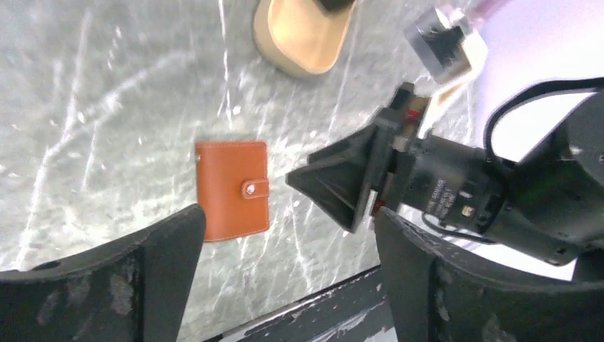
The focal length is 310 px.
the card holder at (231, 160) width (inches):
3.1
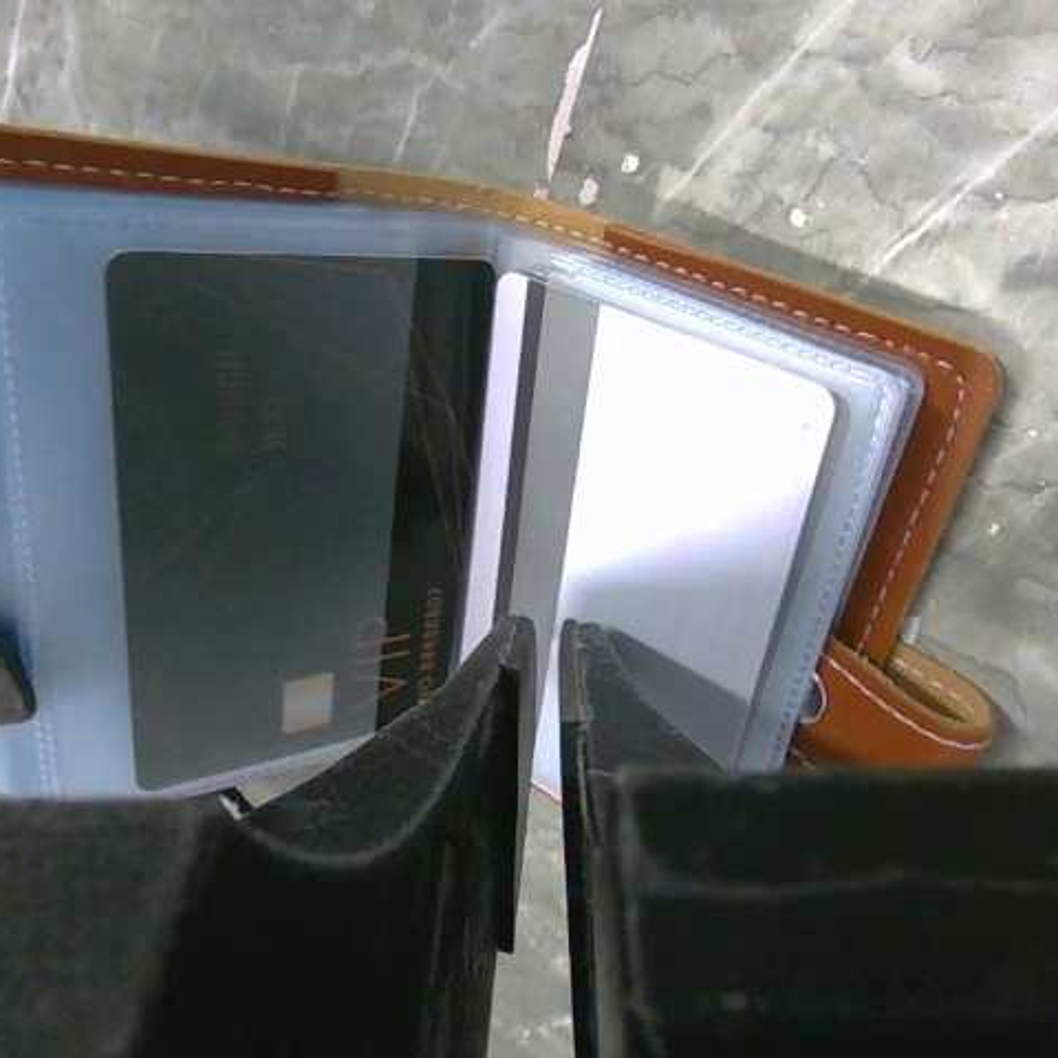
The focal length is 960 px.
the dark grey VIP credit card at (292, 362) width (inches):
2.3
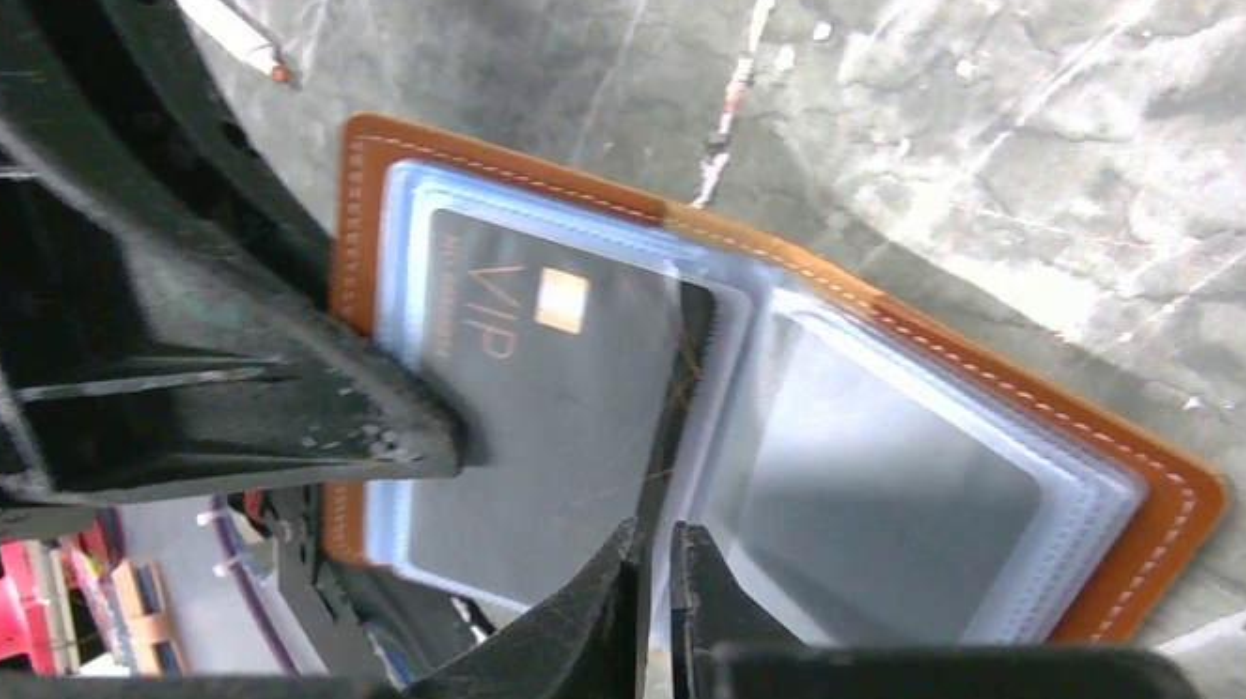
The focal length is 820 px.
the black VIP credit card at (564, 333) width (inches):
1.9
